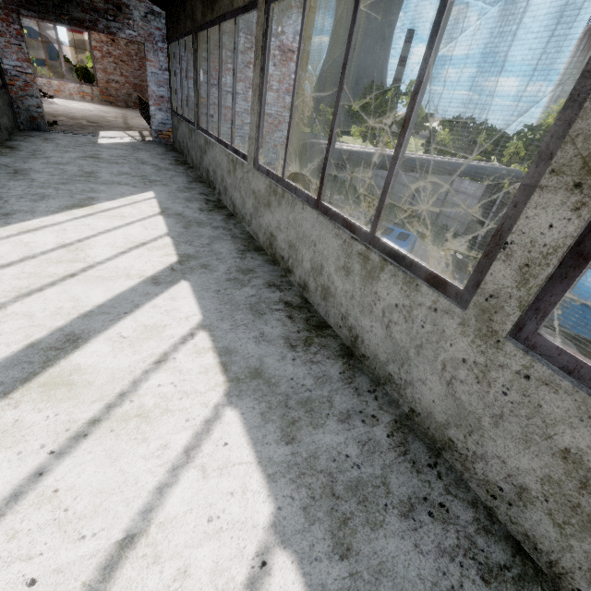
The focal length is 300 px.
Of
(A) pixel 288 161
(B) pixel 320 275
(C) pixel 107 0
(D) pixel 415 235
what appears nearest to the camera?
(B) pixel 320 275

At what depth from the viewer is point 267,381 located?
75.2 inches

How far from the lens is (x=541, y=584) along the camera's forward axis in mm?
1242

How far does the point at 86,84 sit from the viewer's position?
14.6 m

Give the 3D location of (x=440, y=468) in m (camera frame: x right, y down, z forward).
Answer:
(0.78, 0.94, 1.60)

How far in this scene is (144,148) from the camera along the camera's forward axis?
756cm

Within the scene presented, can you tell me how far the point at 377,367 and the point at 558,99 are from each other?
100 meters

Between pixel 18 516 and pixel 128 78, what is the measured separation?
19.8 m

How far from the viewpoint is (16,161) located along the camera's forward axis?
498 centimetres

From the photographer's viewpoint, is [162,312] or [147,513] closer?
[147,513]

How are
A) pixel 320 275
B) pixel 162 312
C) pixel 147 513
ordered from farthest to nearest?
pixel 320 275
pixel 162 312
pixel 147 513

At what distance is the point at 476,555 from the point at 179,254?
3172mm

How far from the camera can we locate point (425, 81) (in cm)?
152

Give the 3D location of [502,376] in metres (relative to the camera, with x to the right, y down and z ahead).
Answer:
(0.93, 0.36, 1.33)

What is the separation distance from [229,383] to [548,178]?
6.03 feet

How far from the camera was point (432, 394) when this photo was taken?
1682mm

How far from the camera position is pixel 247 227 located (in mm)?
3996

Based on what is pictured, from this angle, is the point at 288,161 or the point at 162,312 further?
the point at 288,161

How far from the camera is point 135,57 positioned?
48.4ft

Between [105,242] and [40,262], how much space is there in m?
0.62

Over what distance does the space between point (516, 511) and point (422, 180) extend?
1055 inches

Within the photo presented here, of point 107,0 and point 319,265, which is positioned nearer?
point 319,265

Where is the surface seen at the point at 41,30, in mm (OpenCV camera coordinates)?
(-56983, -59465, 66188)
